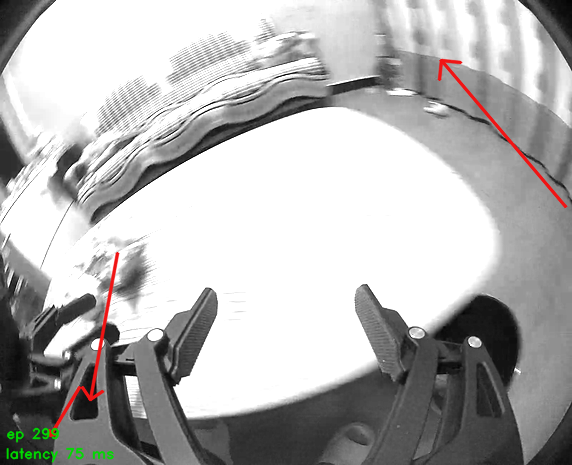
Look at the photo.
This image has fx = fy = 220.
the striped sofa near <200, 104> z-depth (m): 0.894
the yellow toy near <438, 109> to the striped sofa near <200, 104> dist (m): 1.555
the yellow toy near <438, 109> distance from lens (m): 1.101
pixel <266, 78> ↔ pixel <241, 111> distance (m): 0.216
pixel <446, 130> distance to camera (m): 1.007
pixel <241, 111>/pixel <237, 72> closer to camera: pixel <241, 111>
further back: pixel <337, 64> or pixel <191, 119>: pixel <337, 64>
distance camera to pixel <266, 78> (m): 0.881
